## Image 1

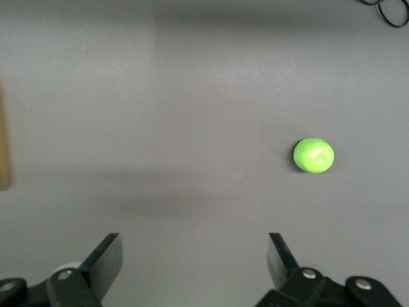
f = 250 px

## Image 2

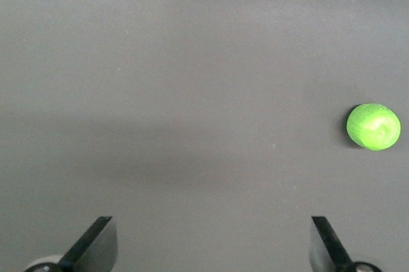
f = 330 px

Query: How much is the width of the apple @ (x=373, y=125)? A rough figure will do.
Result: 3 inches
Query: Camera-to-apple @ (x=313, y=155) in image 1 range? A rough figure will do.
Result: 19 inches
